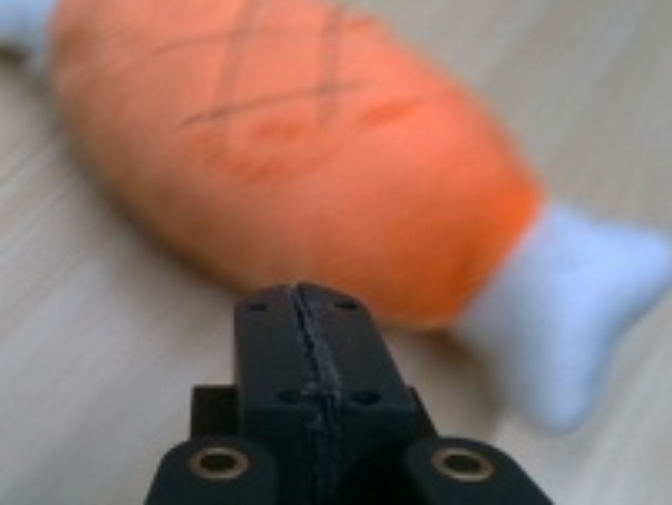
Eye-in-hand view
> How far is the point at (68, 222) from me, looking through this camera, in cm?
18.1 centimetres.
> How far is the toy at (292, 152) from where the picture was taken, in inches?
5.8 inches.
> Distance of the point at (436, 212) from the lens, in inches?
6.0 inches.
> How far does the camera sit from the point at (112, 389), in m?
0.160 metres.
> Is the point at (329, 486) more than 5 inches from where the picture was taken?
No.
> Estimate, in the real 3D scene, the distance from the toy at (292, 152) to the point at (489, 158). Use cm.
4.1 centimetres.
